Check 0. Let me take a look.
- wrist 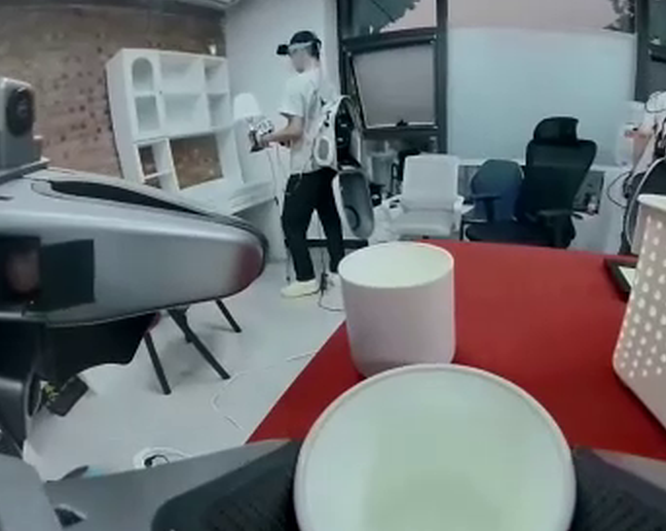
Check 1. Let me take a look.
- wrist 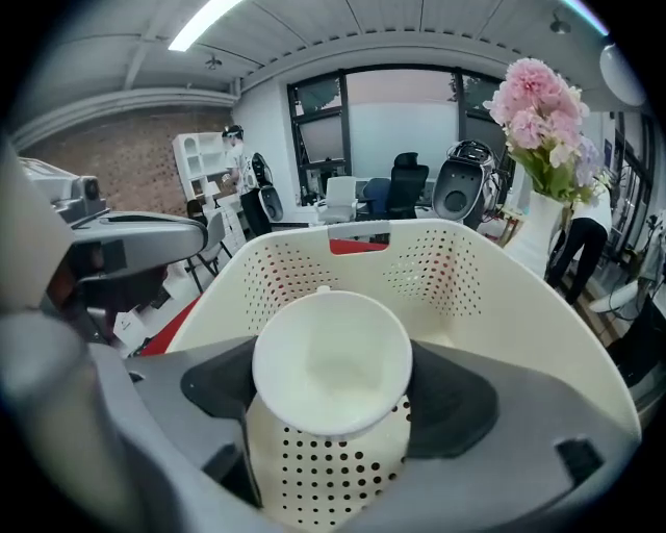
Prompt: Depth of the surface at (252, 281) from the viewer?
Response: 0.15 m

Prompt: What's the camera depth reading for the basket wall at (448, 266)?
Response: 0.18 m

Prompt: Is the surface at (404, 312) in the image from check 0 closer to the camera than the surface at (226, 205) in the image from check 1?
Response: Yes

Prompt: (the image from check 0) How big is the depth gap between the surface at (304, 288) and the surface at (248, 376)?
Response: 0.73 m

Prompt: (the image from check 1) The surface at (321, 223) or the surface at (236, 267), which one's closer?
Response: The surface at (236, 267)

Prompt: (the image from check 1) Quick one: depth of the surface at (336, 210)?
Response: 2.22 m

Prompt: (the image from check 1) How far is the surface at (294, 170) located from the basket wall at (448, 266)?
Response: 2.95 m

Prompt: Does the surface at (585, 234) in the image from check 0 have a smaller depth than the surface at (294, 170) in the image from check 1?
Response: Yes

